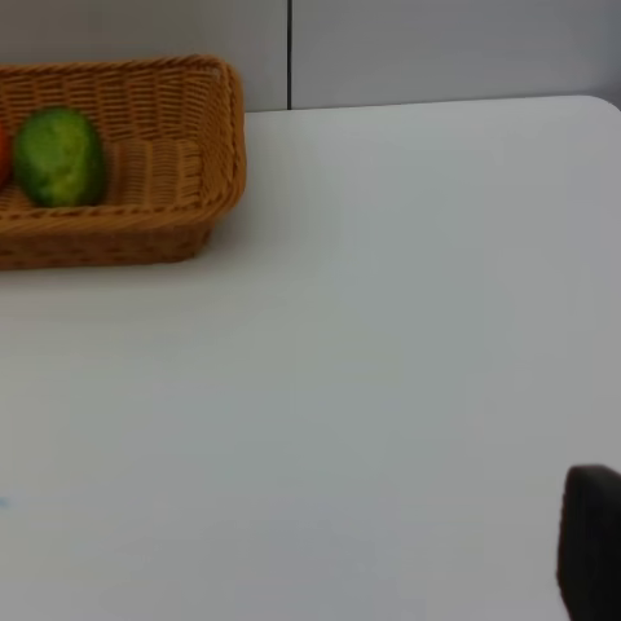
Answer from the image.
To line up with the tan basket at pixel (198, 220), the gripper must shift left.
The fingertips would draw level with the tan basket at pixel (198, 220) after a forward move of 36.5 centimeters.
